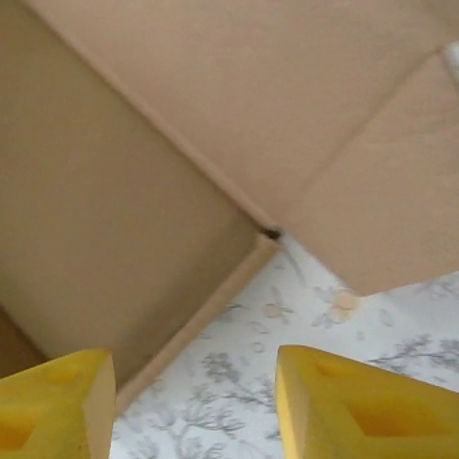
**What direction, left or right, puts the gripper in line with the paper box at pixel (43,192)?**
Left

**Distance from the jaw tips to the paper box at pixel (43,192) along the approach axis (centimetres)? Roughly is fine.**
~22 centimeters

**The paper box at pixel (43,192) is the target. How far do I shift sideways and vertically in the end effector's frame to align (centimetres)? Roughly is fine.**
9 centimeters to the left / 8 centimeters down

